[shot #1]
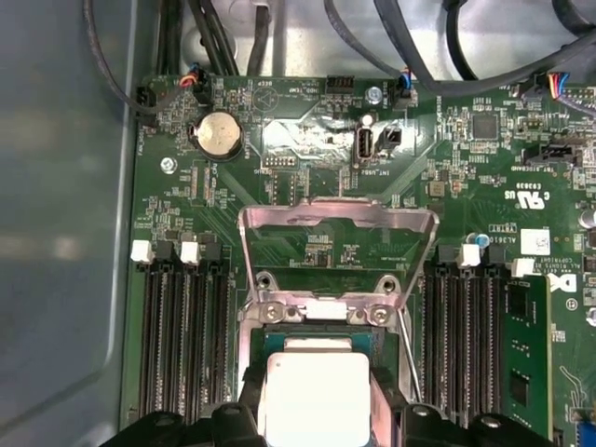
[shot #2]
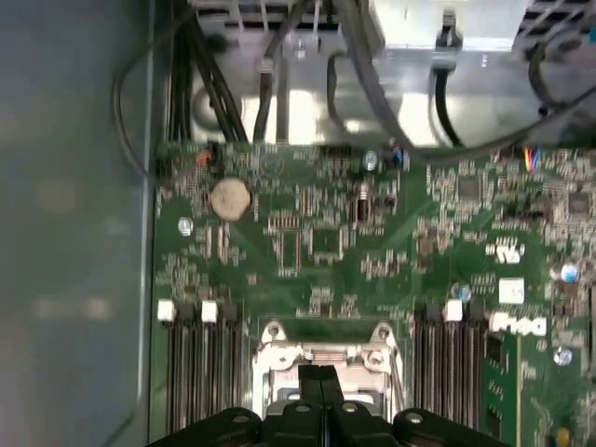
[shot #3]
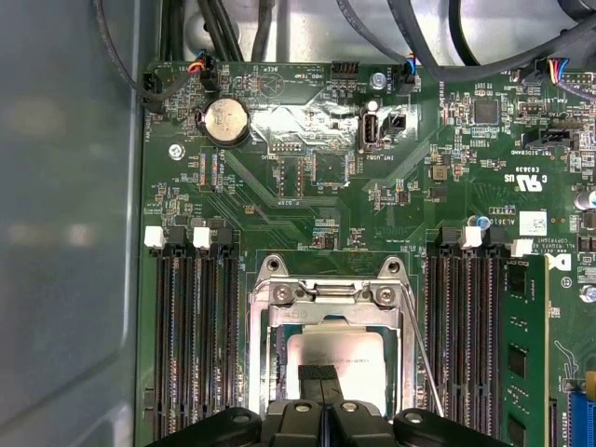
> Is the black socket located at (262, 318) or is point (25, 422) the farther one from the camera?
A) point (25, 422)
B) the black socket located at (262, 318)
B) the black socket located at (262, 318)
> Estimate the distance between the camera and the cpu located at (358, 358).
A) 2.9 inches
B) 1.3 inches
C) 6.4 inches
C) 6.4 inches
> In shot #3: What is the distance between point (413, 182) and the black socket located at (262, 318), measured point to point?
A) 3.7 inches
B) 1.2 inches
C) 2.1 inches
A) 3.7 inches
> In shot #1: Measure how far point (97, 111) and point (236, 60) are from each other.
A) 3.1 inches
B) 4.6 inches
A) 3.1 inches
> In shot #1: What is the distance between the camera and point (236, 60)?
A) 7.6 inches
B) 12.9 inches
A) 7.6 inches
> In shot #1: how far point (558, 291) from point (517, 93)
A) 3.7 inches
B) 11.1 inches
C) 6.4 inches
A) 3.7 inches
